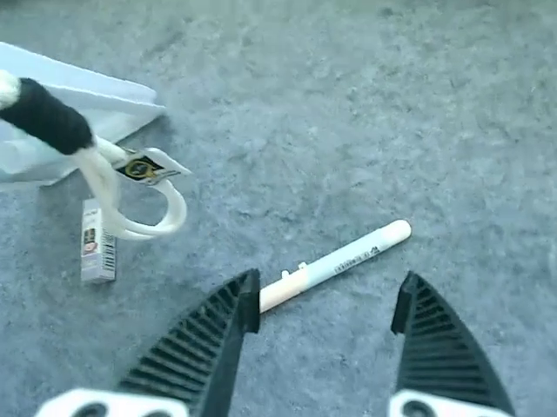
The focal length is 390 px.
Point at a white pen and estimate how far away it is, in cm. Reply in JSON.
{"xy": [336, 264], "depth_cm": 21.6}
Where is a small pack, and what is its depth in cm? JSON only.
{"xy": [96, 238], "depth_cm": 26.7}
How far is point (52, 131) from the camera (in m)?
0.133
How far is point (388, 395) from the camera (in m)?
0.195
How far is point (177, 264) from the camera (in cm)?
25.6
